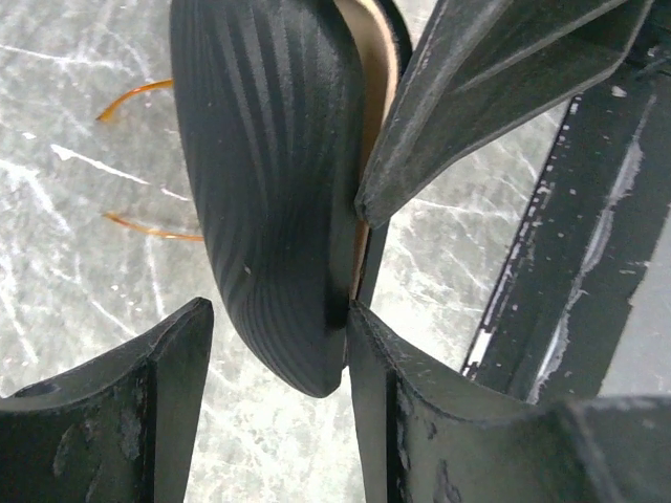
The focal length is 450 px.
**Question:** Camera distance of point (89, 253), in centimeters? Leave out the unit.
**Answer:** 40.2

**Question:** What is the depth value of point (424, 91), in centimeters? Leave out the unit.
**Answer:** 9.6

**Question:** what depth is point (224, 90) at
In centimeters, please. Leave out the unit.
**Answer:** 10.1

**Question:** At what distance from the camera does point (196, 28) appear, in centimeters? Leave out the unit.
**Answer:** 10.0

**Question:** Quick one: depth of point (652, 39), in centimeters? Leave out the unit.
**Answer:** 43.1

**Question:** How far off is point (131, 194) from whoever took this picture, in centimeters? Leave out the unit.
**Answer:** 40.6

